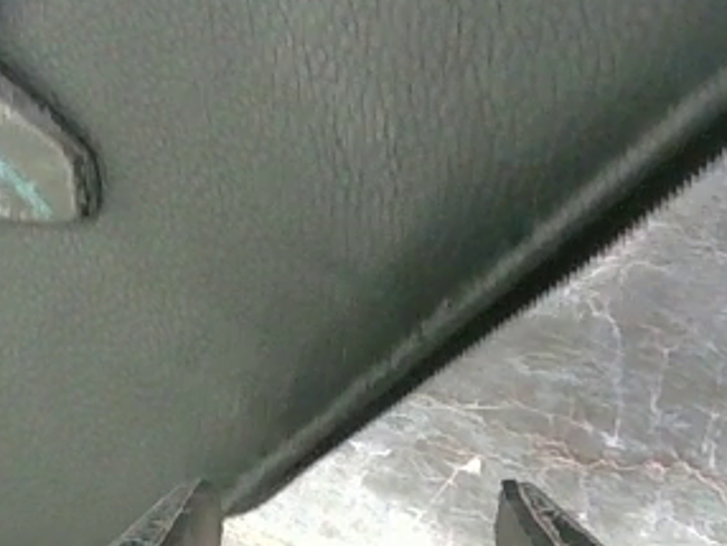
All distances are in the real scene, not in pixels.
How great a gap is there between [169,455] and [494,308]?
67 millimetres

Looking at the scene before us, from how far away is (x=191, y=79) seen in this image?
0.482ft

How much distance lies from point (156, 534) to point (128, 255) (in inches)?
2.26

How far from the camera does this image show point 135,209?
159mm

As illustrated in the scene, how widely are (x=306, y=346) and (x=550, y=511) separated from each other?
0.153 ft

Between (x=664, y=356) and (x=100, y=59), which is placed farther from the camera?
(x=664, y=356)

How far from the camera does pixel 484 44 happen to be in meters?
0.13

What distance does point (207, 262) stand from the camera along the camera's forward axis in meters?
0.16

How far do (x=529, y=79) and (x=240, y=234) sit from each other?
51 millimetres

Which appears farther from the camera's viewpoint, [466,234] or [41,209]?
[41,209]

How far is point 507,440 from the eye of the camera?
0.28 metres

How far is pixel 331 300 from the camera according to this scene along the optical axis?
0.15 m

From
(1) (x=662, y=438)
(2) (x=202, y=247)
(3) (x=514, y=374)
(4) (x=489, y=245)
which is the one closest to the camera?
(4) (x=489, y=245)

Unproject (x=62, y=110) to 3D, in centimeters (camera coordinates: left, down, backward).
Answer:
(4.7, -2.5, -16.0)

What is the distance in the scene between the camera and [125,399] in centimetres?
17.2

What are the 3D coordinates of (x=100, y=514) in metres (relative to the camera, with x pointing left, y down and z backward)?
(0.049, 0.045, -0.182)

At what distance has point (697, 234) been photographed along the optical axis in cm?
26.7

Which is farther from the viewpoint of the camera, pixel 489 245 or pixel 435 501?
pixel 435 501

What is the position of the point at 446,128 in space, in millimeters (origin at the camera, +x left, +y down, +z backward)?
(-11, -19, -132)

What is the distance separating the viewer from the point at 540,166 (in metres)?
0.13

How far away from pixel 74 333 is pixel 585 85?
0.10 m

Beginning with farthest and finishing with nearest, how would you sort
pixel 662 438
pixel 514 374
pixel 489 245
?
1. pixel 514 374
2. pixel 662 438
3. pixel 489 245

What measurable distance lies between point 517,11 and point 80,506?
0.12 m
